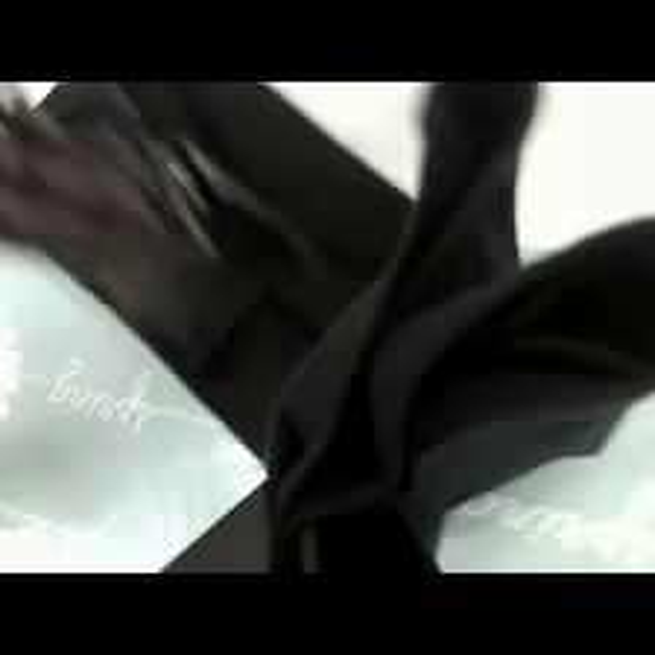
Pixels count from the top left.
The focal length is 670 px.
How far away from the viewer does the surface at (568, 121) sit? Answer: Around 13.4in.
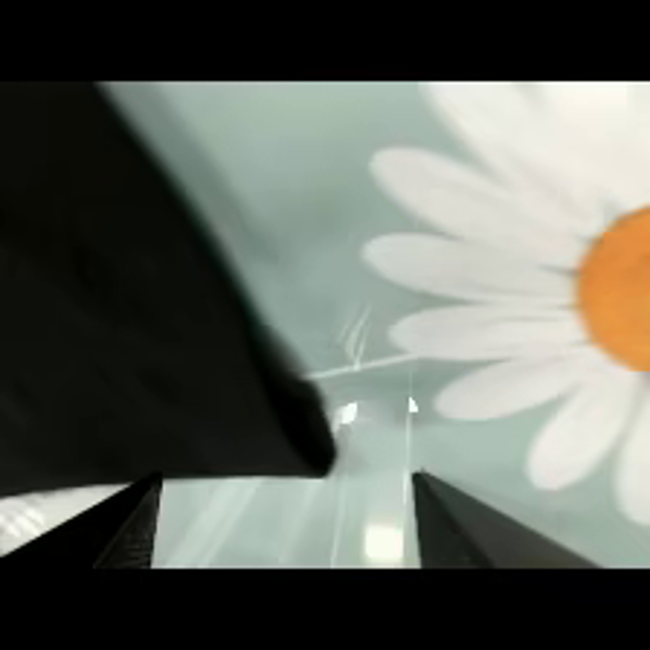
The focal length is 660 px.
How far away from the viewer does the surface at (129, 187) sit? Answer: Around 7.3in.
